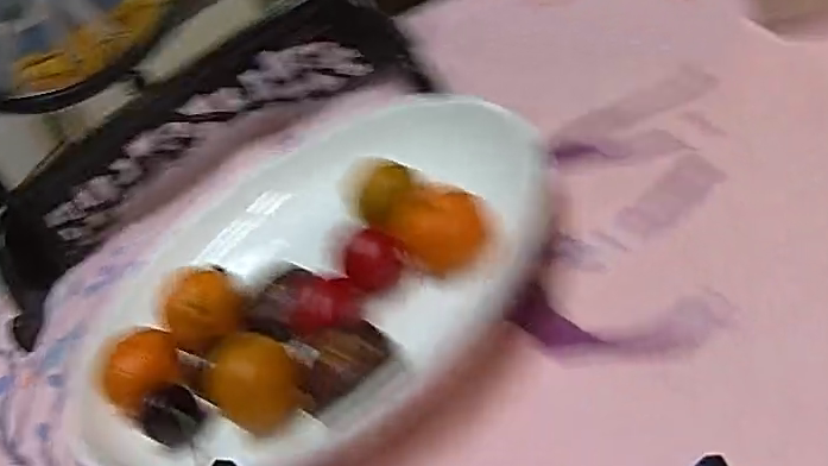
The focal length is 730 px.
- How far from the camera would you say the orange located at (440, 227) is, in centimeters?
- ~29.5 cm
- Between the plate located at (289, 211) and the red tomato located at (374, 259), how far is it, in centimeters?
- ~12.9 cm
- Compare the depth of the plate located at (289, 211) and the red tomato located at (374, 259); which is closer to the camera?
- The red tomato
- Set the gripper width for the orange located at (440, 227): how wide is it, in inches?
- ~1.5 in
